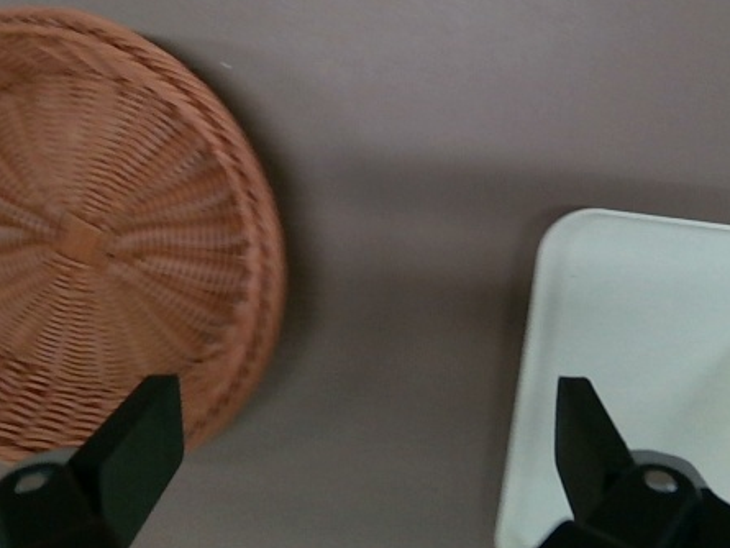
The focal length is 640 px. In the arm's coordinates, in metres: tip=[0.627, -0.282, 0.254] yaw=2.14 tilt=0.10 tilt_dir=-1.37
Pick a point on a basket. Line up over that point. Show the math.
Basket: at (73, 230)
Going straight down, the gripper lands at: (437, 212)
Offset right in the image: about -0.241 m
Offset up in the image: about -0.012 m
Image right, in the arm's axes = (cos(yaw), sin(yaw)) = (cos(2.14), sin(2.14)) = (-0.539, 0.842)
Image up, in the arm's axes = (-sin(yaw), cos(yaw)) = (-0.842, -0.539)
Move = offset right * image right + offset up * image up = -0.241 * (-0.539, 0.842) + (-0.012) * (-0.842, -0.539) = (0.140, -0.196) m
Target = tip + move = (0.627, -0.282) + (0.140, -0.196) = (0.767, -0.478) m
Length of the move = sqrt(0.140^2 + (-0.196)^2) = 0.241 m
Lined up before the move (within 0.02 m)? 0.241 >= 0.02, so no
